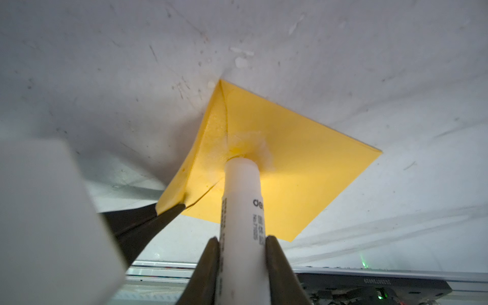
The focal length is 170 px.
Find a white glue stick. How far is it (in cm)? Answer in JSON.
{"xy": [243, 278], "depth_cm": 7.0}
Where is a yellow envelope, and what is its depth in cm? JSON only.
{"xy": [309, 160], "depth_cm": 11.5}
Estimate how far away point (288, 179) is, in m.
0.125
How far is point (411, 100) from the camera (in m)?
0.091
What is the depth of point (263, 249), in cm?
8.3
